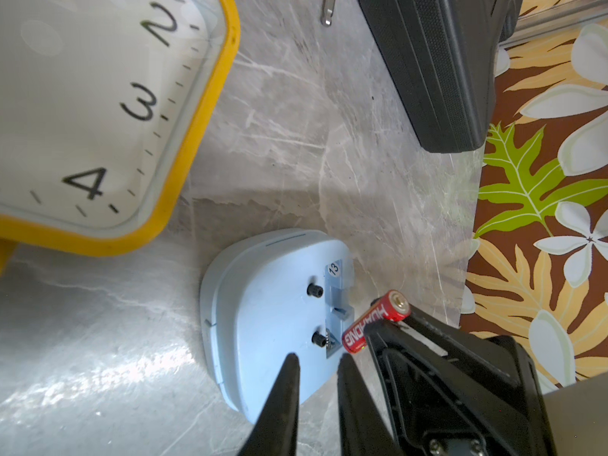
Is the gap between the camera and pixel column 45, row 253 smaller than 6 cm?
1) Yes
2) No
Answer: 2)
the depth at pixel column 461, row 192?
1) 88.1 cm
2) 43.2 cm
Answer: 2)
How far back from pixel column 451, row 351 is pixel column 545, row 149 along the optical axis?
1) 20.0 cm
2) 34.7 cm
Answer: 2)
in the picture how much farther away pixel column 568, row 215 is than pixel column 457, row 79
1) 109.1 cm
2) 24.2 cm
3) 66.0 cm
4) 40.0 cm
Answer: 2)
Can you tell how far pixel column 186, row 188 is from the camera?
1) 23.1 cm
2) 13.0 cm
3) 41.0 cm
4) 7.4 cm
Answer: 2)
